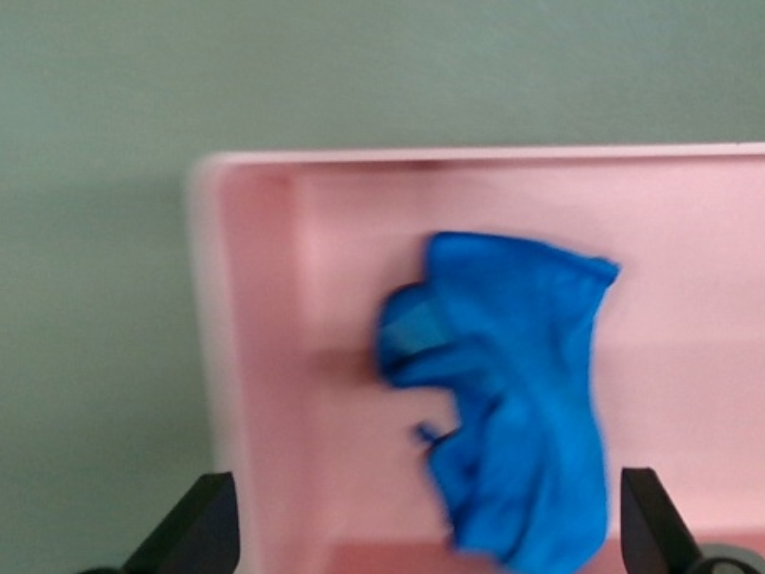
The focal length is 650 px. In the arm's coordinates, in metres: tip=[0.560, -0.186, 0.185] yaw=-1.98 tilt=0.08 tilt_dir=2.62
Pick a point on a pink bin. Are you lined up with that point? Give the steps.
Pink bin: at (252, 376)
Spot straight below the gripper: (449, 305)
Offset right in the image: about -0.081 m
Offset up in the image: about -0.016 m
Image right, in the arm's axes = (cos(yaw), sin(yaw)) = (cos(-1.98), sin(-1.98)) = (-0.398, -0.917)
Image up, in the arm's axes = (-sin(yaw), cos(yaw)) = (0.917, -0.398)
Move = offset right * image right + offset up * image up = -0.081 * (-0.398, -0.917) + (-0.016) * (0.917, -0.398) = (0.018, 0.081) m
Target = tip + move = (0.560, -0.186) + (0.018, 0.081) = (0.578, -0.105) m
Length of the move = sqrt(0.018^2 + 0.081^2) = 0.083 m
Lined up (within 0.02 m)? 0.083 >= 0.02, so no
